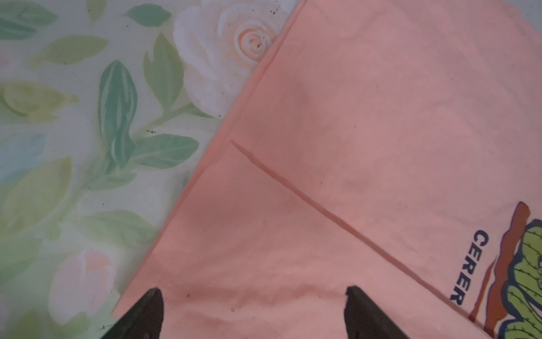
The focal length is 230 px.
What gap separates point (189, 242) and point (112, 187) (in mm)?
59

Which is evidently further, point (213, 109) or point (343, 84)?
point (343, 84)

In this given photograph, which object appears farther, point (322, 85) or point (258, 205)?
point (322, 85)

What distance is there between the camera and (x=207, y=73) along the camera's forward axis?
0.164 m

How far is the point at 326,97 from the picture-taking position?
189mm

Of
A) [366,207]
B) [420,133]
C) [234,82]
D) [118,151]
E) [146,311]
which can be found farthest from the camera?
[420,133]

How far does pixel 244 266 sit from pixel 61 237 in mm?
115

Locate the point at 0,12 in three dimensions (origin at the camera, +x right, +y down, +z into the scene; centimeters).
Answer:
(-16.5, -8.9, 13.1)

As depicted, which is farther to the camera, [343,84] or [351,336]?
[343,84]

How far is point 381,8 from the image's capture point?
0.209 meters

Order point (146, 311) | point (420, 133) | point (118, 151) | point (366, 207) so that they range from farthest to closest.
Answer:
point (420, 133)
point (366, 207)
point (118, 151)
point (146, 311)

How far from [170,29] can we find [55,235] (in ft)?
0.472

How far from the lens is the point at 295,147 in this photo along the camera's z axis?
0.179m

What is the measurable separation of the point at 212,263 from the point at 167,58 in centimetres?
13.4

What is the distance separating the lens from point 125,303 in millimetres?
141

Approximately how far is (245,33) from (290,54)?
0.037m

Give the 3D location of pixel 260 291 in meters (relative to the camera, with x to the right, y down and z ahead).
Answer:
(-0.008, 0.080, 0.164)

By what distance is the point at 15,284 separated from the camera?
12.6 centimetres

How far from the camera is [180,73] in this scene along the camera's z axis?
0.159 metres

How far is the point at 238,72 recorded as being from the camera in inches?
6.72

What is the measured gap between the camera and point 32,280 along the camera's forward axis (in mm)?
128

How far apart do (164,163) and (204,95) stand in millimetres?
52

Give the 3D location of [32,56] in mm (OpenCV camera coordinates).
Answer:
(-147, -65, 134)
